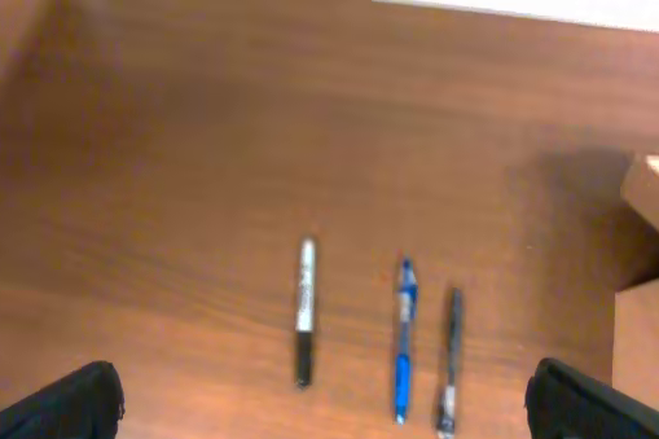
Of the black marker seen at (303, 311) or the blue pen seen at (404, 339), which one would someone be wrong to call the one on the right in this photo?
The black marker
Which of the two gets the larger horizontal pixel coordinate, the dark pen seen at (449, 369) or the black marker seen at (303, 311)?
The dark pen
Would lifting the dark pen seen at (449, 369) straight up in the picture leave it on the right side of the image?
Yes
